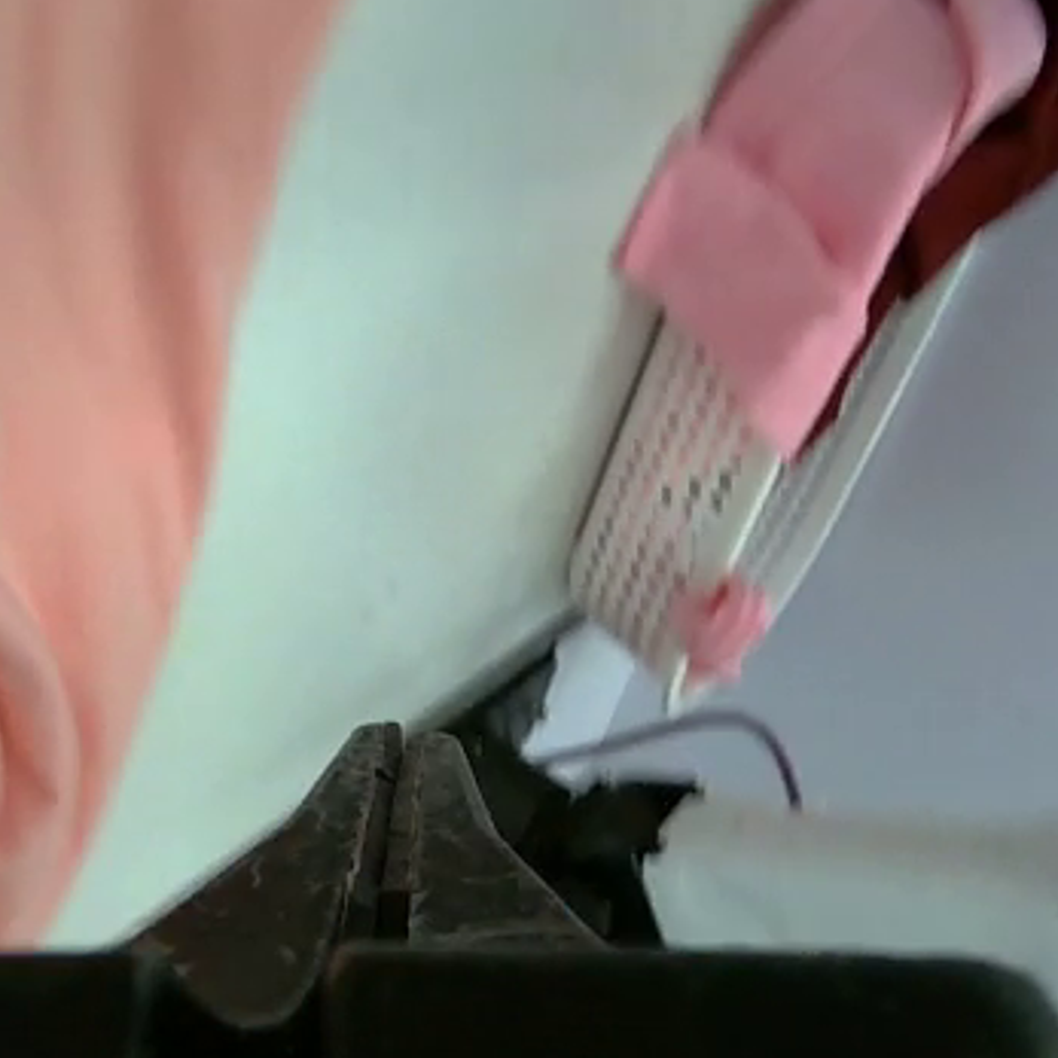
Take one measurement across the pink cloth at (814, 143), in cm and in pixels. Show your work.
Physical size ~ 8.8 cm
Edges: (726, 88), (912, 205)
Apparent size = sqrt((912 - 726)**2 + (205 - 88)**2) = 220 px
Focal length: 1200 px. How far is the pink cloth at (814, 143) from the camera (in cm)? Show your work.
Depth = focal length * physical size / apparent size = 1200 * 8.8 / 220 = 48.0 cm
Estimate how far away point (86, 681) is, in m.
0.320
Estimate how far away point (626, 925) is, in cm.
57.5
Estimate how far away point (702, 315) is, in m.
0.506
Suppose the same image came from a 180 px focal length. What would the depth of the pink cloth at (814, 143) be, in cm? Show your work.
Depth = focal length * physical size / apparent size = 180 * 8.8 / 220 = 7.2 cm
